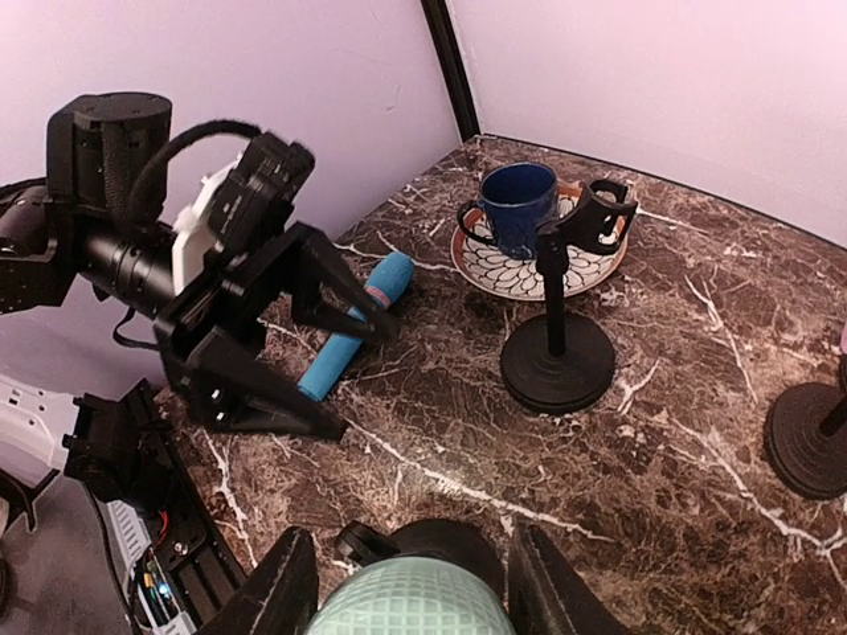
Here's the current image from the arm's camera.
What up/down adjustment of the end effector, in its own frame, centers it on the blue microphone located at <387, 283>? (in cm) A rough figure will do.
The up/down offset of the blue microphone located at <387, 283> from the tool axis, in the end effector's frame, is 10 centimetres down.
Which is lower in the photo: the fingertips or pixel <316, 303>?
In the photo, the fingertips appear lower than pixel <316, 303>.
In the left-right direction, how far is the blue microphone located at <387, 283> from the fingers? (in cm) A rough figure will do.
3 centimetres to the left, approximately.
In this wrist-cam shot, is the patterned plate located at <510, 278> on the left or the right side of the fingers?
My answer: right.
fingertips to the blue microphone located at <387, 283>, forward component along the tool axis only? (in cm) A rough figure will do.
Around 42 centimetres forward.
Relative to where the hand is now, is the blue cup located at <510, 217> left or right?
Looks like right.
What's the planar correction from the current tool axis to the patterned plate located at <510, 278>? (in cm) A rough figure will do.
Go 11 centimetres to the right and 9 centimetres down.
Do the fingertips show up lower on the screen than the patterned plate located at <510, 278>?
Yes.
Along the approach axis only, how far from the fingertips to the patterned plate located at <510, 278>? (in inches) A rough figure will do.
16 inches.
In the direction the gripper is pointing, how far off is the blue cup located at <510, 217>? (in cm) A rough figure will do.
Approximately 41 centimetres.
